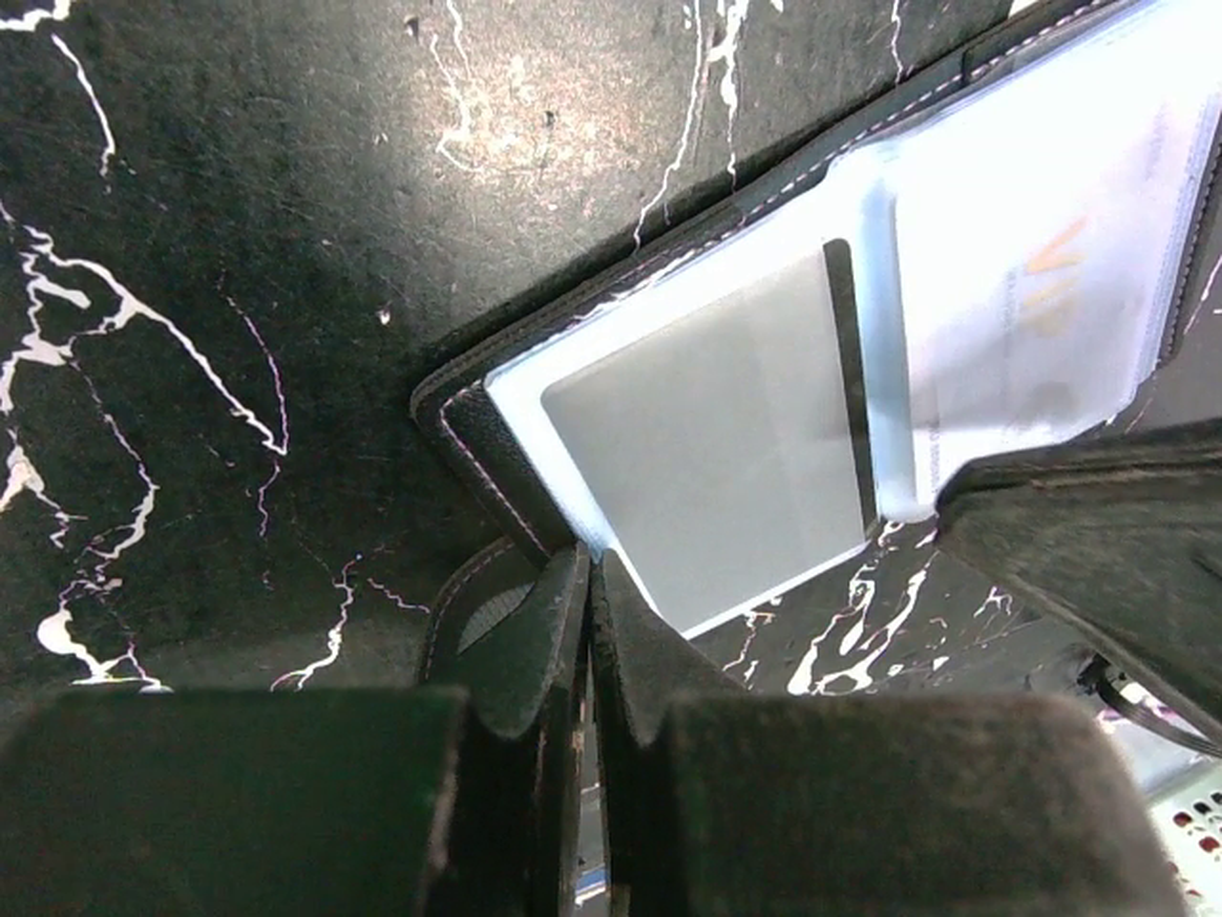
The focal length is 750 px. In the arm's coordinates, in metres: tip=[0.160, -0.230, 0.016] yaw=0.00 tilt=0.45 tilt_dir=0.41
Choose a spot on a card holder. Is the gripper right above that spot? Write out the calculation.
Card holder: at (455, 411)
Spot straight below the gripper: (580, 544)
Offset right in the image ~ -0.022 m
Offset up in the image ~ 0.043 m
Image right, in the arm's axes = (cos(yaw), sin(yaw)) = (cos(0.00), sin(0.00)) = (1.000, 0.000)
Image up, in the arm's axes = (-sin(yaw), cos(yaw)) = (0.000, 1.000)
Move = offset right * image right + offset up * image up = -0.022 * (1.000, 0.000) + 0.043 * (0.000, 1.000) = (-0.022, 0.043) m
New position = tip + move = (0.160, -0.230) + (-0.022, 0.043) = (0.138, -0.187) m
Distance to move = sqrt((-0.022)**2 + 0.043**2) = 0.048 m
Lined up (within 0.02 m)? 0.048 >= 0.02, so no
